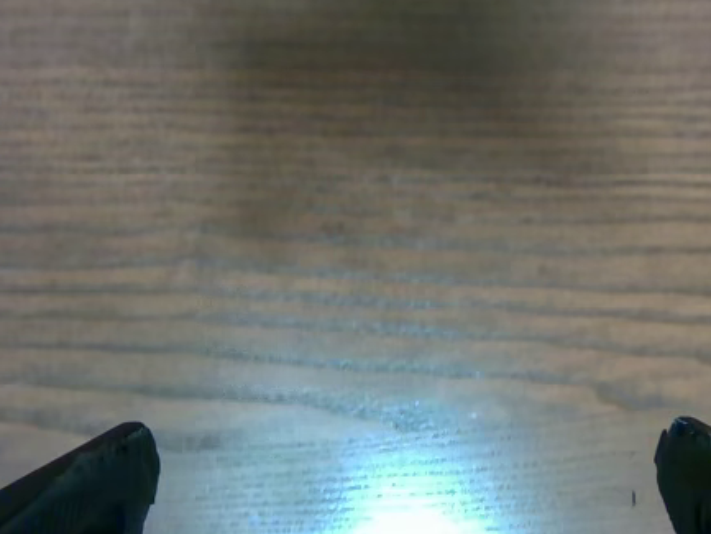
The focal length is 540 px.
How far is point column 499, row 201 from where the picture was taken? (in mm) 198
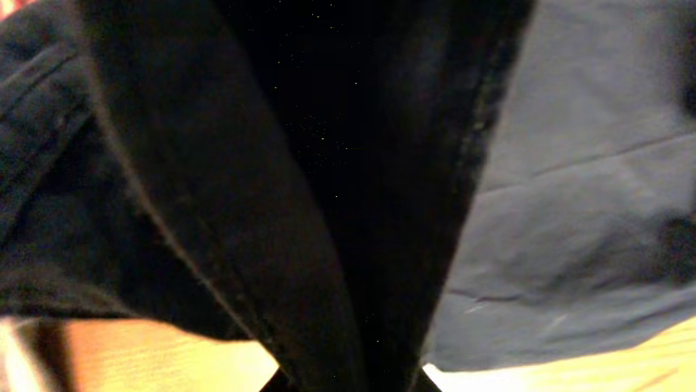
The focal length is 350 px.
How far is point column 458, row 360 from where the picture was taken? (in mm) 247
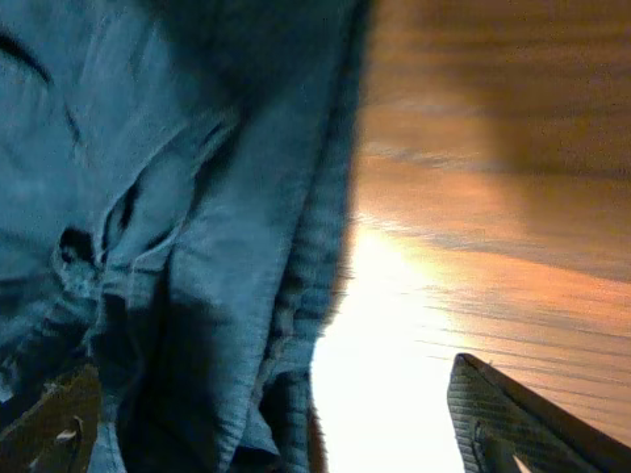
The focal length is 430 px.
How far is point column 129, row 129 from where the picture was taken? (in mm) 157
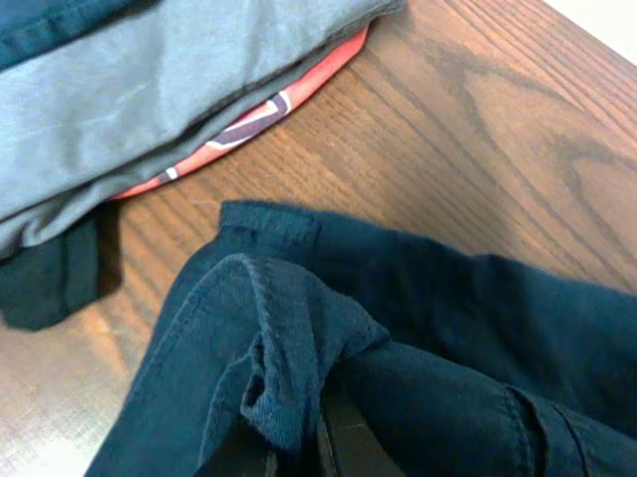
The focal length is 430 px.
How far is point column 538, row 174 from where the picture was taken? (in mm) 255
